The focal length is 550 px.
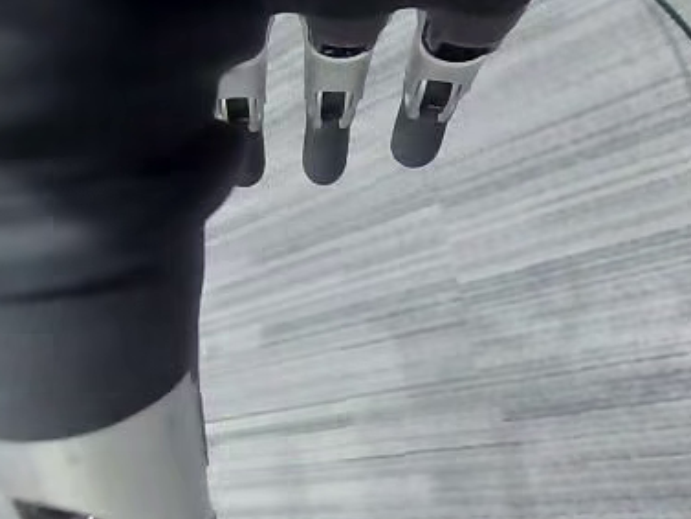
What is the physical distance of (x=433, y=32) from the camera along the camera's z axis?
0.11 meters

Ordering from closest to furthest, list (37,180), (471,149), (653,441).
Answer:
1. (37,180)
2. (653,441)
3. (471,149)

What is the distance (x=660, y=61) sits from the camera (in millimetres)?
605

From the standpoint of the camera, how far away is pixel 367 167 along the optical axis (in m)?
0.74

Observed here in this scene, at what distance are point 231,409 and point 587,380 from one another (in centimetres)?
45.9

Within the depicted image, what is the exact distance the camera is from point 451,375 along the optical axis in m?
0.65

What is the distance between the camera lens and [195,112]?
50 mm

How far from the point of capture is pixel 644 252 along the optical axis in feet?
1.91

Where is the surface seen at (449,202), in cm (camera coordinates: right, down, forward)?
(12.0, -6.8, 68.0)

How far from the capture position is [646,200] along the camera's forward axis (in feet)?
1.93

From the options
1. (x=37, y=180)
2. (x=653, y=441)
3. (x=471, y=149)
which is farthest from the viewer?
(x=471, y=149)

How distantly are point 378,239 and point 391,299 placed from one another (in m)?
0.08

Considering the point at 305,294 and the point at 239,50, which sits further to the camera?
the point at 305,294

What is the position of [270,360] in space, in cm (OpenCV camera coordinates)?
(-10.7, 14.0, 76.6)

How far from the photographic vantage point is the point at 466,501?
615 mm

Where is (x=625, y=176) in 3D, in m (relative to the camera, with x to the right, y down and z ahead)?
(0.278, -0.084, 0.602)

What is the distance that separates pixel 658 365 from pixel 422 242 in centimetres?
26.5

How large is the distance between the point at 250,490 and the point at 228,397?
13.1 cm

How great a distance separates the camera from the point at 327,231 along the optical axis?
29.71 inches

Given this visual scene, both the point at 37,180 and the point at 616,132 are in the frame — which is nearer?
the point at 37,180

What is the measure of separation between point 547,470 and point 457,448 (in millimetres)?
90

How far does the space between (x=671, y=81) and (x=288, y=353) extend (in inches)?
20.65

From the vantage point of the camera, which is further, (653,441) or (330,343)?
(330,343)
